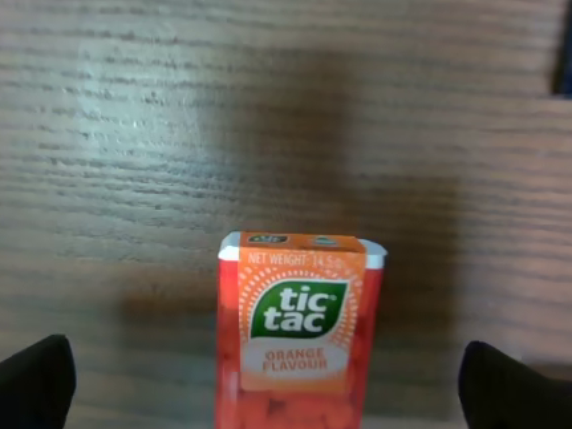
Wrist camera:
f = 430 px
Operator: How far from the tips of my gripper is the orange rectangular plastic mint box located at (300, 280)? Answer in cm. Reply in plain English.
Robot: My estimate: 2.2cm.
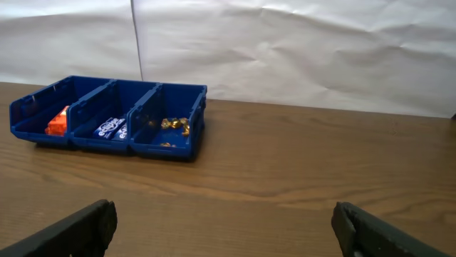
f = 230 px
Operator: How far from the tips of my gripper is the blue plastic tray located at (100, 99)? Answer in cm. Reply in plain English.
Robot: My estimate: 41.7cm.
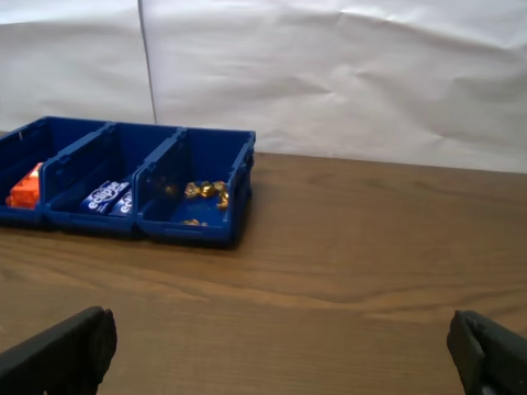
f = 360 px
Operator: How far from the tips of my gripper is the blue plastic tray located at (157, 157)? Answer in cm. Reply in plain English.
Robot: My estimate: 33.3cm.
